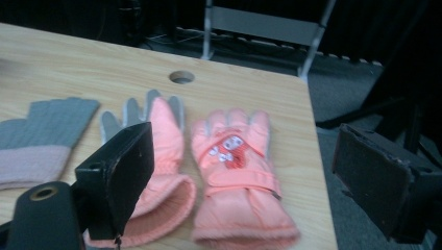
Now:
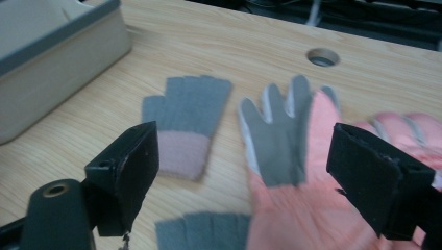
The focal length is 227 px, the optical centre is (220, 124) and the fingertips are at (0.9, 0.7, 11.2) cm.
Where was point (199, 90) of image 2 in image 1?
[65, 110]
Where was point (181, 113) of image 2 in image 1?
[42, 131]
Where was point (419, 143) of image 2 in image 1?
[226, 125]
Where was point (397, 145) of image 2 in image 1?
[214, 128]
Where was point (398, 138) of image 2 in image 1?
[215, 124]
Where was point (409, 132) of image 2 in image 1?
[223, 120]
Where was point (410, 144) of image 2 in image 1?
[221, 126]
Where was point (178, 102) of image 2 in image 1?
[41, 122]
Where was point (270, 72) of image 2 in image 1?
[136, 91]
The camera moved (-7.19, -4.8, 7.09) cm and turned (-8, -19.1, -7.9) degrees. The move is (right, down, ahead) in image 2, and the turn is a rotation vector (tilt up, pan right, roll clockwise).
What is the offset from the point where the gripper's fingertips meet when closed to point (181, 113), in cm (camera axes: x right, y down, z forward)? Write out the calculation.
Match in image 1: (42, 131)
Lens distortion: small
Without the rotation = (42, 131) rotated by (8, 19.1, 7.9) degrees = (143, 85)
Shift in x = 143 − 181 = -38 px
Pixels from centre = 143 − 220 = -77 px
Depth = (focal length × move right − pixels from centre × move ahead) / shift = (227 × (-7.19) − (-77) × 7.09) / (-38) = (-1632.13 − (-545.93)) / (-38) = -1086.2 / (-38) = 28.6 cm
Right of the camera = (x − centre x) × depth / focal length = (181 − 220) × 28.6 / 227 = -4.9 cm
Down from the camera = (y − centre y) × depth / focal length = (113 − 124) × 28.6 / 227 = -1.4 cm
From the fingertips = (right, down, depth) − fingertips = (-4.9, -1.4, 28.6) − (0.9, 0.7, 11.2) = (-5.8, -2.1, 17.4) cm
Would closing now pinch that exact spot? no
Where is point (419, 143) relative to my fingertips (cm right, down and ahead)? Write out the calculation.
Match in image 1: (226, 125)
Lens distortion: small
Without the rotation = (226, 125) rotated by (8, 19.1, 7.9) degrees = (308, 98)
Shift in x = 308 − 419 = -111 px
Pixels from centre = 308 − 220 = 88 px
Depth = (focal length × move right − pixels from centre × move ahead) / shift = (227 × (-7.19) − 88 × 7.09) / (-111) = (-1632.13 − 623.92) / (-111) = -2256.05 / (-111) = 20.3 cm
Right of the camera ≈ 18.0 cm
Down from the camera ≈ 1.7 cm
From the fingertips = (right, down, depth) − fingertips = (18.0, 1.7, 20.3) − (0.9, 0.7, 11.2) = (17.1, 1.0, 9.1) cm
Would closing now pinch that exact spot? no
